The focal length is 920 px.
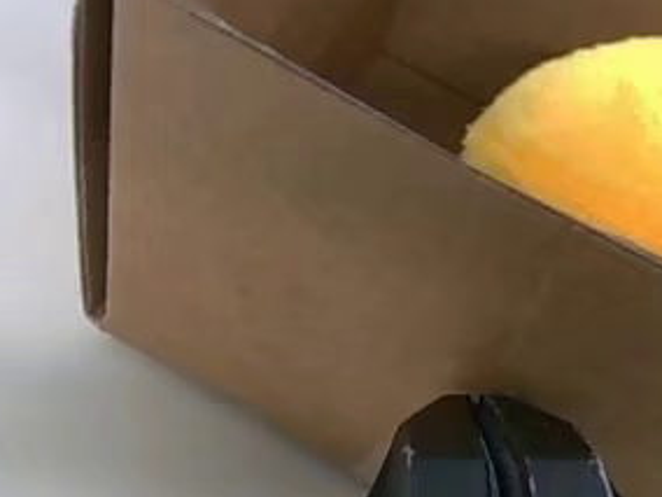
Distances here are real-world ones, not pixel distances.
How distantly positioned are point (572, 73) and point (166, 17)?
1.82 inches

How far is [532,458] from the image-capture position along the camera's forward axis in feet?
0.240

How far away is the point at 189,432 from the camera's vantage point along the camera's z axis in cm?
12.8

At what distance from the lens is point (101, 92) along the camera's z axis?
9.6 centimetres

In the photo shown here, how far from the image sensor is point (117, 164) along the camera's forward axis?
3.99 inches

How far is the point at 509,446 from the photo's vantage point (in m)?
0.077

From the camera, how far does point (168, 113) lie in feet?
0.300

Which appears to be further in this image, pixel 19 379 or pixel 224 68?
pixel 19 379

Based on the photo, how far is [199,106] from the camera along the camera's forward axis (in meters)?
0.089

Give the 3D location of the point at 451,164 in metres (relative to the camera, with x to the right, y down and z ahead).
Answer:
(0.010, -0.007, 0.079)

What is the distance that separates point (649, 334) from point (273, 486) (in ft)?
0.200

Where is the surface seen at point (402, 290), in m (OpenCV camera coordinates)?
(0.007, 0.004, 0.091)

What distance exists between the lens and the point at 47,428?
127 mm

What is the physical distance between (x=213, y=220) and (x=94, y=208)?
0.067 ft

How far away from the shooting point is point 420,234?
85 mm

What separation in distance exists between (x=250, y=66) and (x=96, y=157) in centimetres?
2.9

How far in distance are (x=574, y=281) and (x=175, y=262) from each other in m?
0.048

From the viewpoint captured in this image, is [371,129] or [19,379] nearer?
[371,129]

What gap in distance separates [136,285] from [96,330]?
0.86 inches

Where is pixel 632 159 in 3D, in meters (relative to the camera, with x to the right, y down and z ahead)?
(0.032, -0.009, 0.096)

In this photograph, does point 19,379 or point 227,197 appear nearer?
point 227,197
